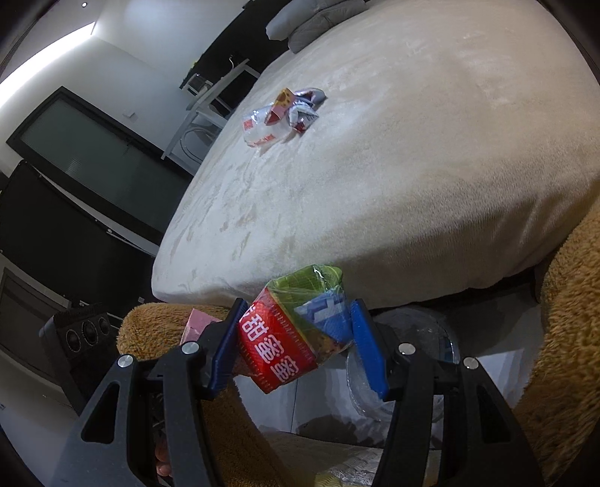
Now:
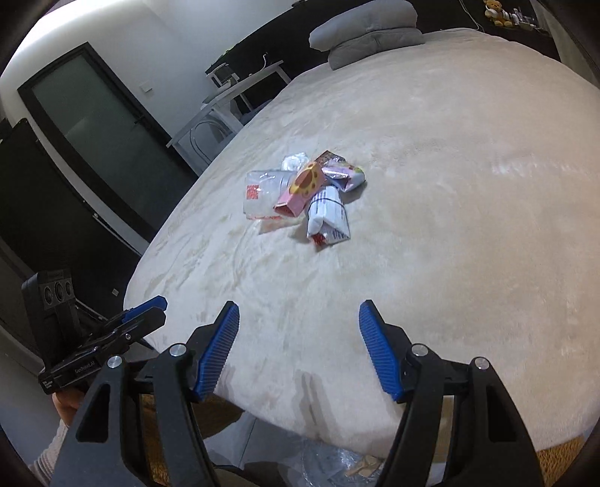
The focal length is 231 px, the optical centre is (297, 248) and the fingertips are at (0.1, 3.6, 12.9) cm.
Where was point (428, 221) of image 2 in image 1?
[366, 89]
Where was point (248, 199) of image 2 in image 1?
[246, 129]
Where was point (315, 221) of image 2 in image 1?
[293, 113]
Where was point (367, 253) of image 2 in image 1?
[331, 116]
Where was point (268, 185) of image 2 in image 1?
[258, 116]
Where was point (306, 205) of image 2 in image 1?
[286, 112]
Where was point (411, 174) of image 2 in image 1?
[355, 81]
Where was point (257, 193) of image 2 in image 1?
[252, 124]
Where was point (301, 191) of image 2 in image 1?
[280, 103]
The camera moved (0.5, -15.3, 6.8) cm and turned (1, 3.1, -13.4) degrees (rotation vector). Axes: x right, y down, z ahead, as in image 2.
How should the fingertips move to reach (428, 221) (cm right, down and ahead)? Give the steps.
Same point in image 1: (366, 89)
Lens distortion: too large to triangulate
Depth ~ 17.9 cm
Right of the camera ~ 11.6 cm
Down from the camera ~ -2.4 cm
From the fingertips = (right, down, depth) - fingertips = (11.6, -2.4, 17.9) - (0.1, 3.6, 12.9) = (11.5, -6.0, 5.0) cm
Between the fingers? no
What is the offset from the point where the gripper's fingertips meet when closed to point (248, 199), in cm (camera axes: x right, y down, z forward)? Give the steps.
Same point in image 1: (246, 129)
Lens distortion: too large to triangulate
Depth ~ 28.9 cm
Right of the camera ~ -6.3 cm
Down from the camera ~ -6.4 cm
From the fingertips = (right, down, depth) - fingertips = (-6.3, -6.4, 28.9) - (0.1, 3.6, 12.9) = (-6.4, -10.0, 16.0) cm
Between the fingers? no
